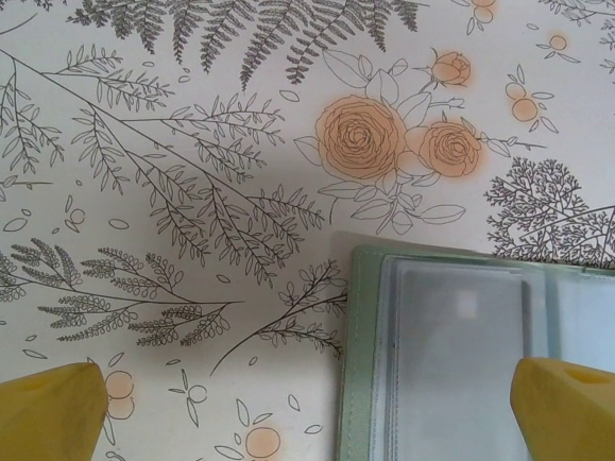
Q1. Find the distance between the surface at (222, 154) and the surface at (304, 142). Reply in plain English.
A1. I get 0.035 metres.

Q2. Looking at this photo, what's the depth of the surface at (428, 457)? Reply in plain English.
A2. That's 0.159 metres.

Q3. Is the surface at (603, 168) more distant from the camera than 0.13 metres? (yes/no)
A3. yes

Q4. What is the distance between the camera and the surface at (304, 142)? Reply in plain English.
A4. I'd say 0.179 metres.

